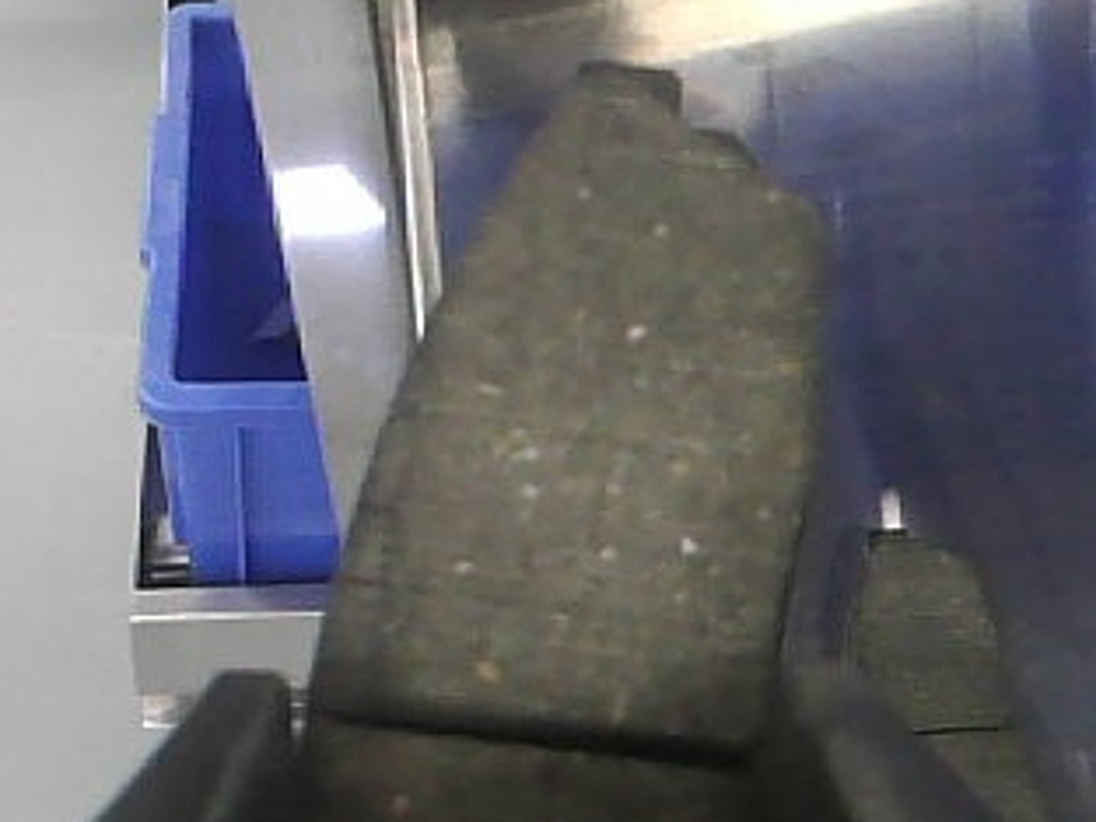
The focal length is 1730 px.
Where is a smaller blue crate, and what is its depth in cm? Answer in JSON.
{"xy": [208, 459], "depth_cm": 87.8}
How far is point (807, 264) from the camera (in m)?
0.13
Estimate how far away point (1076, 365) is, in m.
0.44
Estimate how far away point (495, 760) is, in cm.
10.9
